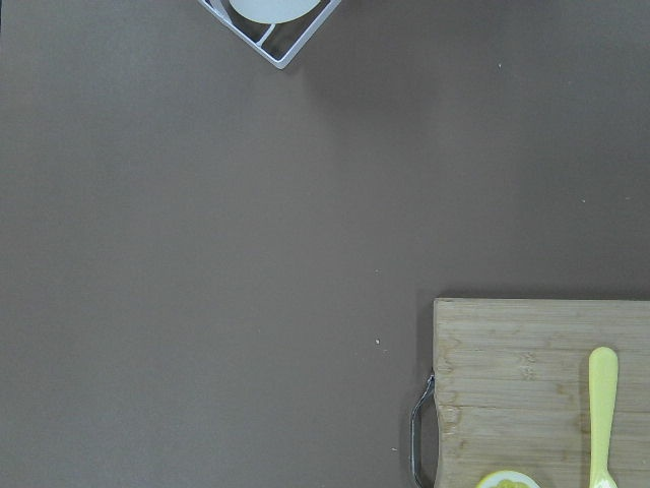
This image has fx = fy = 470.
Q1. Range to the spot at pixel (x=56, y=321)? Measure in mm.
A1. 417 millimeters

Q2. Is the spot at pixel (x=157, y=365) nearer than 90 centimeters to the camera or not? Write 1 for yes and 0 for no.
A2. 1

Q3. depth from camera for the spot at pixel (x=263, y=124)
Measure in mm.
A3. 413 millimeters

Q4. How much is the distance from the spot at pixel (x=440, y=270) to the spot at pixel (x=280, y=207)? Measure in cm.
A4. 14.6 centimeters

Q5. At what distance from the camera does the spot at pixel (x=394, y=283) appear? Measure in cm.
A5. 39.9 centimeters

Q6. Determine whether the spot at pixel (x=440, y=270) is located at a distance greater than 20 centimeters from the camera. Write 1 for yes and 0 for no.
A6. 1

